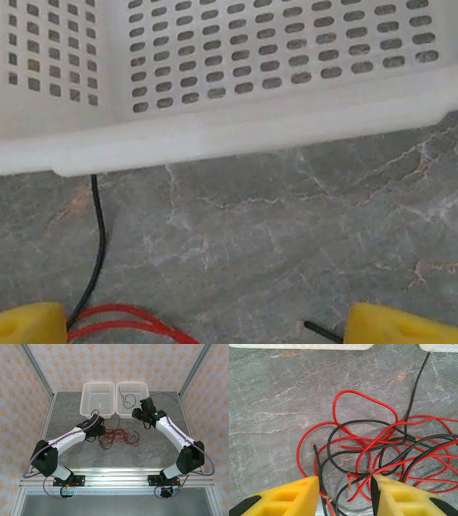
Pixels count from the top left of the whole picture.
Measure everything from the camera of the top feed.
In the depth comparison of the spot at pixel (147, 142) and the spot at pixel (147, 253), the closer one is the spot at pixel (147, 142).
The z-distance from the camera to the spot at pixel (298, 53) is 28 cm.
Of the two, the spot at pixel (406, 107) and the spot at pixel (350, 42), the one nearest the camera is the spot at pixel (406, 107).
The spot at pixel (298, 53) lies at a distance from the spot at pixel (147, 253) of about 14 cm.
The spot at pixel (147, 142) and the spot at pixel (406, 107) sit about 9 cm from each other.
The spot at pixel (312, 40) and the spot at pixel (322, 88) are 3 cm apart.
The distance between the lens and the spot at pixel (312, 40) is 28 cm.
